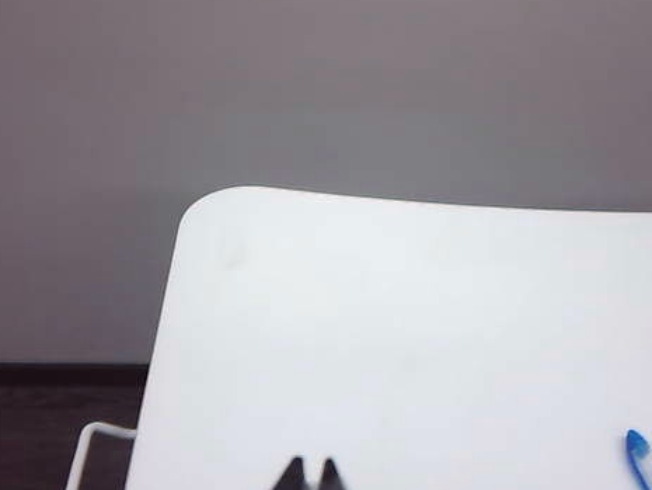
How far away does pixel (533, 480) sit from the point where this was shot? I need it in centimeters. about 31.1 cm
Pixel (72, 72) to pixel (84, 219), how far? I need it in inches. about 8.9 in
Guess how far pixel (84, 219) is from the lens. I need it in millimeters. about 920 mm
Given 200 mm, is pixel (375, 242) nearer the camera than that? no
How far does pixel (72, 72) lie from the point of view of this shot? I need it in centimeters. about 77.2 cm
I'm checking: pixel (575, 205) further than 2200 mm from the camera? no
